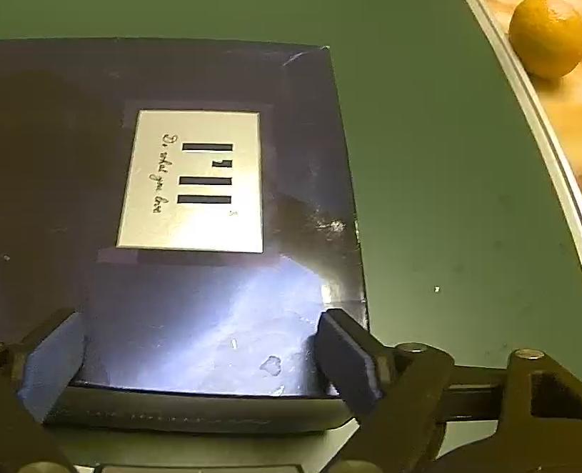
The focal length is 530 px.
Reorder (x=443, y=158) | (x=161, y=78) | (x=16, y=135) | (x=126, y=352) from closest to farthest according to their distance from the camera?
(x=126, y=352)
(x=16, y=135)
(x=161, y=78)
(x=443, y=158)

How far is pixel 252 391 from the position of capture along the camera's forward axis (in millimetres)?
153

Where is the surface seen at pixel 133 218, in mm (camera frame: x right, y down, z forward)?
(-53, -6, 176)

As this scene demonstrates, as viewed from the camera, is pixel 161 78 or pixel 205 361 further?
pixel 161 78

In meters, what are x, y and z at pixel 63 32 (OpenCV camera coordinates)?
(-0.149, -0.136, 0.314)

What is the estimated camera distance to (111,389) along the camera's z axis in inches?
5.74

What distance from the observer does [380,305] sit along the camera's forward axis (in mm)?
240

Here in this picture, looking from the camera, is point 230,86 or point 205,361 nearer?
point 205,361

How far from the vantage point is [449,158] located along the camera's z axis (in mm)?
296

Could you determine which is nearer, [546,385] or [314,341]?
[546,385]

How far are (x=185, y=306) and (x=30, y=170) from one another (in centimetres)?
8.0

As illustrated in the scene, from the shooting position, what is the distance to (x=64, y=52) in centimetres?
21.7

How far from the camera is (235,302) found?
0.166 meters

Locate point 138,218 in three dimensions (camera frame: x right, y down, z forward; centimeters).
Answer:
(-5.1, -0.6, 17.6)

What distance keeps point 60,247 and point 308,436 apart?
0.389 ft

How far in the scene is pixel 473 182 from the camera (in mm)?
289

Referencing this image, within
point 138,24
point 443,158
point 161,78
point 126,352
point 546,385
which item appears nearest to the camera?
point 546,385

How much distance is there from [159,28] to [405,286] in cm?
22.8

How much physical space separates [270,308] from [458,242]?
0.446ft

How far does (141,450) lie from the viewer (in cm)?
18.8

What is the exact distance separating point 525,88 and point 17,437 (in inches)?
14.59

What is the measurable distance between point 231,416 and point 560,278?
0.193 meters

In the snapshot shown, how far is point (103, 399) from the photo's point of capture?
152mm
